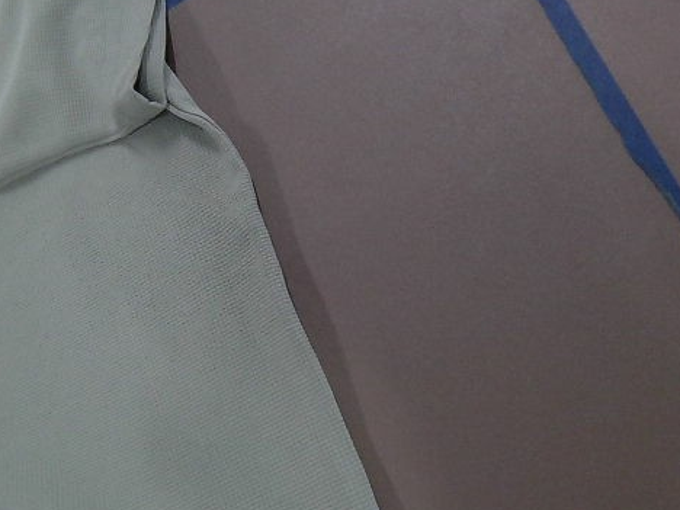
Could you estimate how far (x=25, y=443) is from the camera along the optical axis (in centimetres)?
33.2

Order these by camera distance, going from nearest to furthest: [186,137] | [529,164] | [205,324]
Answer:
[529,164] < [205,324] < [186,137]

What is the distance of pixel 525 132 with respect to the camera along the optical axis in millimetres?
293

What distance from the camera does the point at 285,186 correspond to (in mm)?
321

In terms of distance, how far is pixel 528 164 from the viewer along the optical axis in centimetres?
29.0

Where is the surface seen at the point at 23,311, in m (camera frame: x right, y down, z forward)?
(-0.166, 0.030, 0.348)

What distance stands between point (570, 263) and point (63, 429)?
0.822 feet

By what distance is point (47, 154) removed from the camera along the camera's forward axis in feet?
1.194

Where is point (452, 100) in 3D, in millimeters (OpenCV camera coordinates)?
(50, -69, 305)

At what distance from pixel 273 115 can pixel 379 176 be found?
0.212 ft

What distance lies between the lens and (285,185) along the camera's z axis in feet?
1.055

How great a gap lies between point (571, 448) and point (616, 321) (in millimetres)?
53

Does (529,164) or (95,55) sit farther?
(95,55)

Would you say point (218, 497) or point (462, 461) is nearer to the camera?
point (462, 461)

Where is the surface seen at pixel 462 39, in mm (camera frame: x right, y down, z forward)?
(56, -98, 310)

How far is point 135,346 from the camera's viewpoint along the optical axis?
1.066ft

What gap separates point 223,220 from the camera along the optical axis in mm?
328

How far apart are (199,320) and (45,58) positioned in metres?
0.182

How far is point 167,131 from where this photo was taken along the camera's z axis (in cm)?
34.9

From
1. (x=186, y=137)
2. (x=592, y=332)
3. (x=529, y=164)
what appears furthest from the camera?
(x=186, y=137)

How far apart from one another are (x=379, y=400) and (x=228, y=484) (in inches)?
3.13

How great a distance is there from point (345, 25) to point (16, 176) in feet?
0.644

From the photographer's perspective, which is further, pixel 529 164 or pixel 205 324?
pixel 205 324
